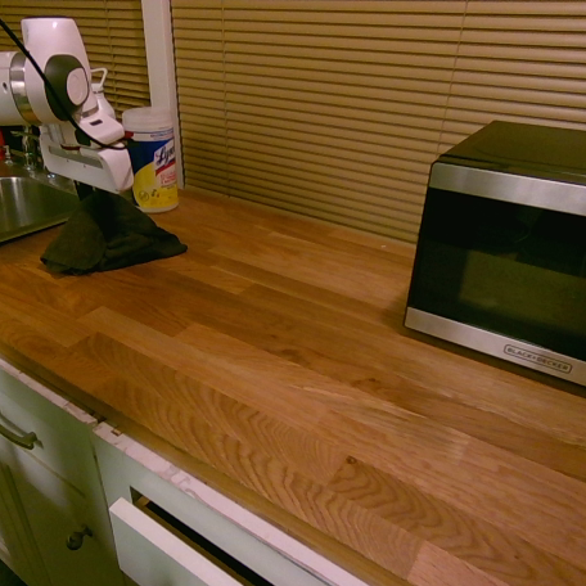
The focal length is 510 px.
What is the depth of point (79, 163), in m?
0.847
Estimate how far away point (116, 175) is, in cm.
80.6
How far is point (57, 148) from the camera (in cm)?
86.7
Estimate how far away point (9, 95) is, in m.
0.671
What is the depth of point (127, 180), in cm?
82.6
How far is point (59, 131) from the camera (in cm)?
79.1
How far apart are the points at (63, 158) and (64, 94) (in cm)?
20.0
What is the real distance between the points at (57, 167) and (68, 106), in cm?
22.1
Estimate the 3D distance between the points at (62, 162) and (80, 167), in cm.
5.0
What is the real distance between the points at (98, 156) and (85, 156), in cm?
5.2
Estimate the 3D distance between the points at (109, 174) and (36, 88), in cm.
16.7
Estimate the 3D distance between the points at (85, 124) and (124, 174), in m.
0.092
